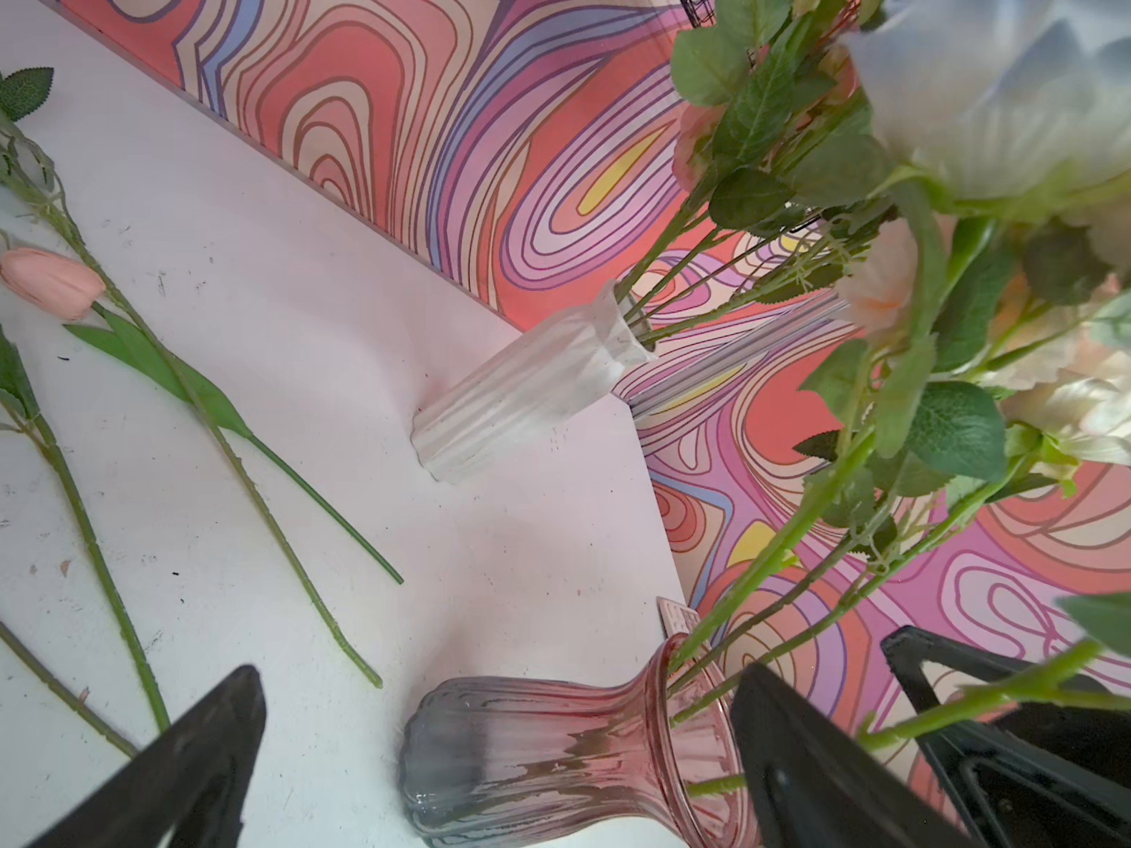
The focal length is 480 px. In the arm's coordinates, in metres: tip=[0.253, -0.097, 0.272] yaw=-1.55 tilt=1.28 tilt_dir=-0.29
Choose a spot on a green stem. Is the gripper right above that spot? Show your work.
Green stem: pixel (91, 717)
Where the gripper would land: (97, 787)
Gap right in the picture ≈ -0.014 m
Gap up in the picture ≈ 0.025 m
Picture right, in the arm's axes = (cos(yaw), sin(yaw)) = (cos(-1.55), sin(-1.55)) = (0.021, -1.000)
Picture up, in the arm's axes = (-sin(yaw), cos(yaw)) = (1.000, 0.021)
Move = gap right × picture right + gap up × picture up = -0.014 × (0.021, -1.000) + 0.025 × (1.000, 0.021) = (0.025, 0.015) m
Goal = tip + move = (0.253, -0.097) + (0.025, 0.015) = (0.278, -0.082) m
Distance to move = √(0.025² + 0.015²) = 0.029 m
Lined up (within 0.02 m)? 0.029 ≥ 0.02, so no
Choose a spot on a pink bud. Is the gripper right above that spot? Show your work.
Pink bud: pixel (48, 278)
Where the gripper would land: (97, 787)
Gap right in the picture ≈ -0.131 m
Gap up in the picture ≈ 0.221 m
Picture right, in the arm's axes = (cos(yaw), sin(yaw)) = (cos(-1.55), sin(-1.55)) = (0.021, -1.000)
Picture up, in the arm's axes = (-sin(yaw), cos(yaw)) = (1.000, 0.021)
Move = gap right × picture right + gap up × picture up = -0.131 × (0.021, -1.000) + 0.221 × (1.000, 0.021) = (0.218, 0.136) m
Goal = tip + move = (0.253, -0.097) + (0.218, 0.136) = (0.471, 0.039) m
Distance to move = √(0.218² + 0.136²) = 0.257 m
Lined up (within 0.02 m)? 0.257 ≥ 0.02, so no
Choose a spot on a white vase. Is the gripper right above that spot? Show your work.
White vase: pixel (559, 368)
Where the gripper would land: (97, 787)
Gap right in the picture ≈ 0.158 m
Gap up in the picture ≈ 0.254 m
Picture right, in the arm's axes = (cos(yaw), sin(yaw)) = (cos(-1.55), sin(-1.55)) = (0.021, -1.000)
Picture up, in the arm's axes = (-sin(yaw), cos(yaw)) = (1.000, 0.021)
Move = gap right × picture right + gap up × picture up = 0.158 × (0.021, -1.000) + 0.254 × (1.000, 0.021) = (0.257, -0.153) m
Goal = tip + move = (0.253, -0.097) + (0.257, -0.153) = (0.510, -0.250) m
Distance to move = √(0.257² + (-0.153)²) = 0.299 m
Lined up (within 0.02 m)? 0.299 ≥ 0.02, so no
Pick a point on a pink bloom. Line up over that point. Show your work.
Pink bloom: pixel (697, 120)
Where the gripper would land: (97, 787)
Gap right in the picture ≈ 0.107 m
Gap up in the picture ≈ 0.319 m
Picture right, in the arm's axes = (cos(yaw), sin(yaw)) = (cos(-1.55), sin(-1.55)) = (0.021, -1.000)
Picture up, in the arm's axes = (-sin(yaw), cos(yaw)) = (1.000, 0.021)
Move = gap right × picture right + gap up × picture up = 0.107 × (0.021, -1.000) + 0.319 × (1.000, 0.021) = (0.321, -0.100) m
Goal = tip + move = (0.253, -0.097) + (0.321, -0.100) = (0.574, -0.197) m
Distance to move = √(0.321² + (-0.100)²) = 0.336 m
Lined up before the move (within 0.02 m)? 0.336 ≥ 0.02, so no
